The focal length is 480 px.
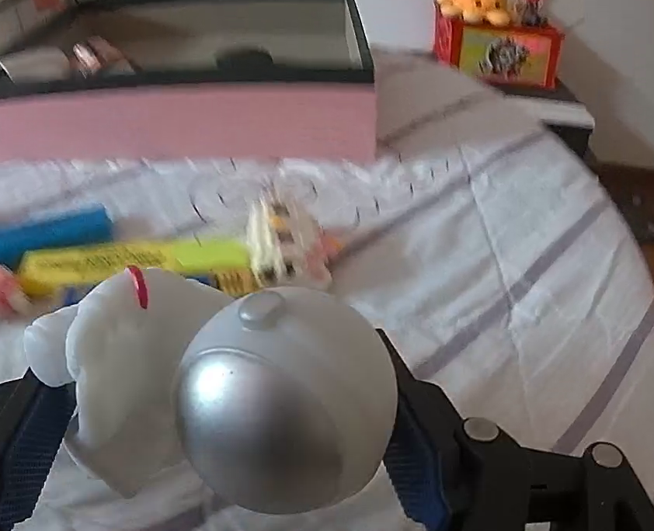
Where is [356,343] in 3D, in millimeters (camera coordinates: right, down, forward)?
(5, 14, 83)

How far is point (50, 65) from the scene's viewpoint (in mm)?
278

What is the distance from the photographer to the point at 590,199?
24.7cm

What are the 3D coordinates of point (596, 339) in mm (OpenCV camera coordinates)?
(114, 33, 176)

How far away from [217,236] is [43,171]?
134 millimetres

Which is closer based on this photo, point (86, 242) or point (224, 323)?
point (224, 323)

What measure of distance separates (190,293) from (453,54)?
3.830ft

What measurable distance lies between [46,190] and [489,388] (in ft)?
0.812

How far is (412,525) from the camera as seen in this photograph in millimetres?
126

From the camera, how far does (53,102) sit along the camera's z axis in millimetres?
236

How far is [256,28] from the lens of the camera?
1.373 ft

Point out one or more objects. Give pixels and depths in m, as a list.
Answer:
- white-and-silver figurine [224, 391]: 0.078 m

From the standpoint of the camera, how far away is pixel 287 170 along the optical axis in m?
0.259

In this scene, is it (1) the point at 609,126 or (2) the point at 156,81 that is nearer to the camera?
(2) the point at 156,81

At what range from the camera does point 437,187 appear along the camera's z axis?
0.248m

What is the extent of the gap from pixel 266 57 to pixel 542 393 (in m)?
0.312

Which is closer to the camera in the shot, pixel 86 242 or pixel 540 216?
pixel 86 242

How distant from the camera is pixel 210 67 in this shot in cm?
23.3
